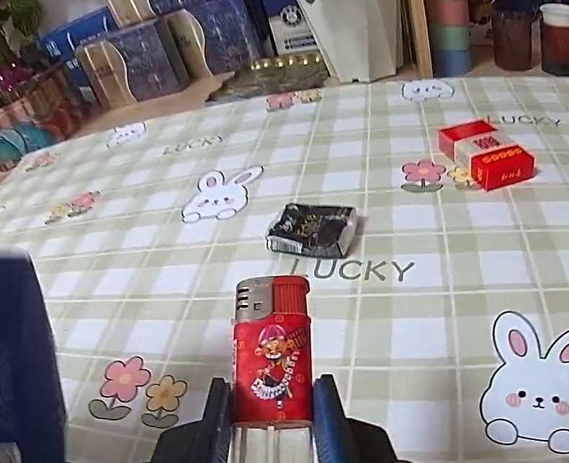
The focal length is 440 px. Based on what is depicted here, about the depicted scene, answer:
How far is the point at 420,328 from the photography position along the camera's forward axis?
274 mm

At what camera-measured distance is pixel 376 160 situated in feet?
1.453

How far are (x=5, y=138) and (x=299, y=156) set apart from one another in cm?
72.5

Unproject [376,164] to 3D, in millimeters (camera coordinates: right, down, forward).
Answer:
(91, -68, 435)

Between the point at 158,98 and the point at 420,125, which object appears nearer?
the point at 420,125

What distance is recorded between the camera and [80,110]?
3.084ft

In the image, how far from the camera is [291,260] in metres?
0.353

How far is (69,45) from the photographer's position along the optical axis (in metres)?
0.956

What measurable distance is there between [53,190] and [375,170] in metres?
0.465

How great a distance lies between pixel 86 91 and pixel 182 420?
3.134ft

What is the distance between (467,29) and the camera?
1.998 feet

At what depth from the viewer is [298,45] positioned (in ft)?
2.906

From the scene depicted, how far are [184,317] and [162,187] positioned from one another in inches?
8.67

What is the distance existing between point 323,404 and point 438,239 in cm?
25.4

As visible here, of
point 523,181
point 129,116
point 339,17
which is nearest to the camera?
point 523,181

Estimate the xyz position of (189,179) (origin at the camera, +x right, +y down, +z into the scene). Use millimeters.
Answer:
(-108, -61, 501)

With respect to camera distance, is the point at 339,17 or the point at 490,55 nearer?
the point at 339,17

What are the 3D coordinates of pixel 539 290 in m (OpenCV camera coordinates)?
(0.178, 0.037, 0.271)

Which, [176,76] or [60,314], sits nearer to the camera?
[60,314]

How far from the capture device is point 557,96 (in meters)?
0.488

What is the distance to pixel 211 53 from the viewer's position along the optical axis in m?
0.879

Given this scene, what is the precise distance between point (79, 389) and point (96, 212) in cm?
26.3

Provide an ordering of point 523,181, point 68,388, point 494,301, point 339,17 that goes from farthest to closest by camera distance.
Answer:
point 339,17 → point 523,181 → point 68,388 → point 494,301
